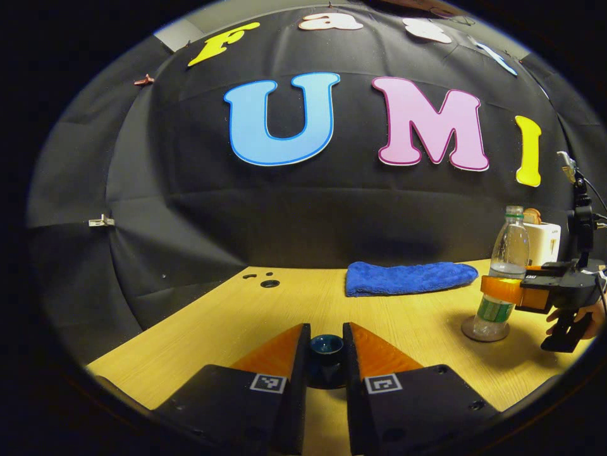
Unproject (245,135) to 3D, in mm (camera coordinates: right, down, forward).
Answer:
(-165, -286, 485)

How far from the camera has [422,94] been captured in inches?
13.95

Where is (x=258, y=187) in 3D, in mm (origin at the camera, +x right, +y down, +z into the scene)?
(-125, -128, 536)

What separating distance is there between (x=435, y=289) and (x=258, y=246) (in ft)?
1.715

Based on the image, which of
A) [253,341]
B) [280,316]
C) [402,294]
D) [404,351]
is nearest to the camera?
[404,351]

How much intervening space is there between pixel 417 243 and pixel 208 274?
27.92 inches

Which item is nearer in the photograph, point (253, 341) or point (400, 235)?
point (253, 341)

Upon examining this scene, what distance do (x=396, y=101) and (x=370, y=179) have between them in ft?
0.877

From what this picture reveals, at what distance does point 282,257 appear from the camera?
62.6 cm

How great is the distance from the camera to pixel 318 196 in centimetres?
51.6

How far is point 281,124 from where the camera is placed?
47.0 centimetres

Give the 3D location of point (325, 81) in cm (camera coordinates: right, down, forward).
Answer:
(4.9, -45.9, 41.0)

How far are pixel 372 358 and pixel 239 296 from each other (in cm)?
44.7

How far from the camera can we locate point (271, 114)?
1.526ft

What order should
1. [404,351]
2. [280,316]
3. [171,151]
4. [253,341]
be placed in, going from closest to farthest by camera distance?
1. [404,351]
2. [253,341]
3. [280,316]
4. [171,151]

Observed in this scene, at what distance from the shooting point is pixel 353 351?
0.314ft

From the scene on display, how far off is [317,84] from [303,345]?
616 millimetres

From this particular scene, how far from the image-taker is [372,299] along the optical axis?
407 mm

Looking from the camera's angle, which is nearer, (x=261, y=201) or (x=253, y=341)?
(x=253, y=341)

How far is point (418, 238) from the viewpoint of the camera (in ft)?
1.627

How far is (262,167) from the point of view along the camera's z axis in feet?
1.688

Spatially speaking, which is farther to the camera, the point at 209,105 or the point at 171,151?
the point at 171,151

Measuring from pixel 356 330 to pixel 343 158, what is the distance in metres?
0.453
